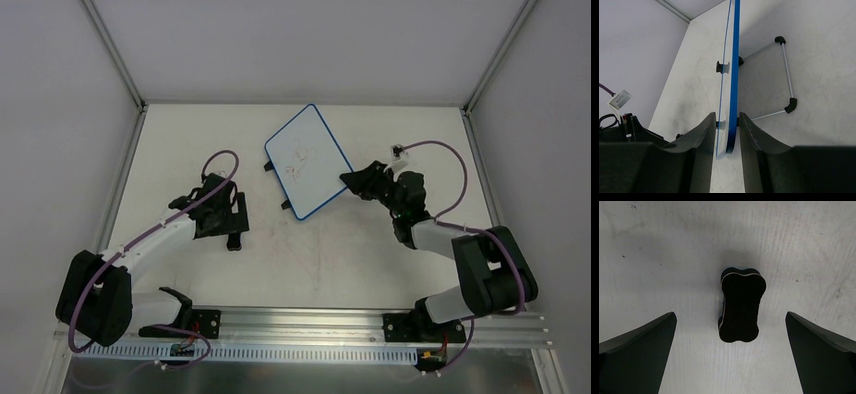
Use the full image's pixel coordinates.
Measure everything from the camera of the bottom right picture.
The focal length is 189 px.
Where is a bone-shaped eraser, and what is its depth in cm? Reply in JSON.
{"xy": [741, 305], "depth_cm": 16.5}
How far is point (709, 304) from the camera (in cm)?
18.4
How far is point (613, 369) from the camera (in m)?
0.073
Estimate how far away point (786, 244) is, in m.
0.166
